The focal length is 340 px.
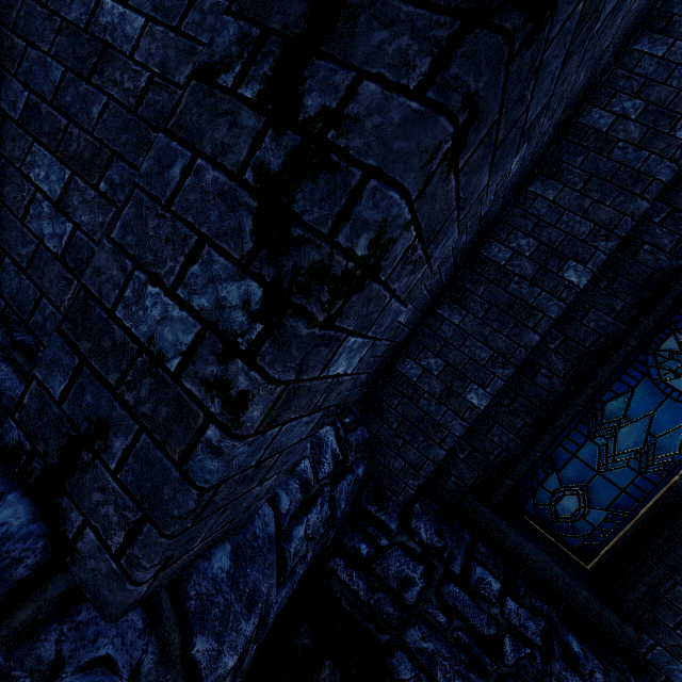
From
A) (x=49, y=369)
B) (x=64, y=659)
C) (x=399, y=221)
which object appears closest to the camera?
(x=399, y=221)

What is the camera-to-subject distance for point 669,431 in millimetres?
3408

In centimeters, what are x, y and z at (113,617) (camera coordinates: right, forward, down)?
(-68, 102, 83)

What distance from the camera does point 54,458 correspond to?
1.12 meters

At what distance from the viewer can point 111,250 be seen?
42.5 inches

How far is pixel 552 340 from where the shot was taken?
11.6 feet

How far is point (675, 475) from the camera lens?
3.38 metres

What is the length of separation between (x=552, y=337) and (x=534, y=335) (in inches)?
14.1

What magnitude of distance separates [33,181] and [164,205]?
4.17 feet

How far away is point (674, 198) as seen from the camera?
10.6 ft

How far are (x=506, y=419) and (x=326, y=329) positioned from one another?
3.38 metres

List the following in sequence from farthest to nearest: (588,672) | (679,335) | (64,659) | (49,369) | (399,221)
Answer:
(679,335) → (588,672) → (49,369) → (64,659) → (399,221)

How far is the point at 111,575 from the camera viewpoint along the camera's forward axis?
1018mm

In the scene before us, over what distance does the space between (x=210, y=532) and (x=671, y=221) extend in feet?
14.9

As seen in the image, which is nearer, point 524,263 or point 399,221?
point 399,221

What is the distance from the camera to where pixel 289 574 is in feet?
6.92

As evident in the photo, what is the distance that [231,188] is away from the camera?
0.94 m

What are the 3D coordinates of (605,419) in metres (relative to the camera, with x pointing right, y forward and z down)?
(2.79, 3.59, 0.82)

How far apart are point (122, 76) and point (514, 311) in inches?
134

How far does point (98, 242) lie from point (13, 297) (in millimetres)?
629

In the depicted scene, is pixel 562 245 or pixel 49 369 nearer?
pixel 49 369

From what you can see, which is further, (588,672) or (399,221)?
(588,672)

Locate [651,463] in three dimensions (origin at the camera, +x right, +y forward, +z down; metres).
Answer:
(3.14, 3.44, 1.23)
